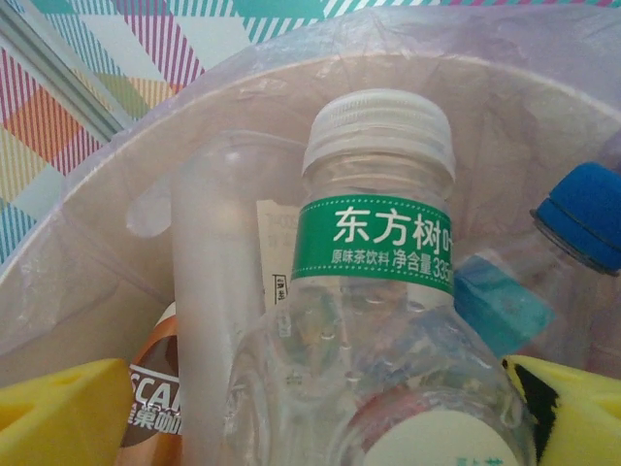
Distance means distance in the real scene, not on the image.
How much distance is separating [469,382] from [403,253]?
28 millimetres

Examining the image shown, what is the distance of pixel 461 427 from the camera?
62 millimetres

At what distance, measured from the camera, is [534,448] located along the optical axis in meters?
0.076

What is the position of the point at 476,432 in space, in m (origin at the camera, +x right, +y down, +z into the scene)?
(0.028, 0.033, 0.062)

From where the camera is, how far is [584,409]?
65 mm

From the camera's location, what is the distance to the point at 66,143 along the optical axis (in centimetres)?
65.6

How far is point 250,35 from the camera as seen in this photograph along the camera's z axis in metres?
0.337

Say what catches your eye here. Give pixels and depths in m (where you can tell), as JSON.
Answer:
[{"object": "green band label", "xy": [378, 244]}, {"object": "translucent pink bag", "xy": [125, 176], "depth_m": 0.189}]

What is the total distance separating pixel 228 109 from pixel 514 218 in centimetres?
15.7

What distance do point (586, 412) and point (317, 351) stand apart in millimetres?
47

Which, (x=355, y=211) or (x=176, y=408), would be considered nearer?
(x=355, y=211)

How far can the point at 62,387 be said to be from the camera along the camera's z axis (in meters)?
0.075

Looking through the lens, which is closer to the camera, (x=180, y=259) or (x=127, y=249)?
(x=180, y=259)

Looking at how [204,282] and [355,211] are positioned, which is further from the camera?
[204,282]

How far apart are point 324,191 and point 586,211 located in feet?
0.263

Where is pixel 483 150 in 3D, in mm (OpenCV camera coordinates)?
(84, -39, 180)

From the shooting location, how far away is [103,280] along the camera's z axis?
0.191 metres

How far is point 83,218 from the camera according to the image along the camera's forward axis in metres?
0.181
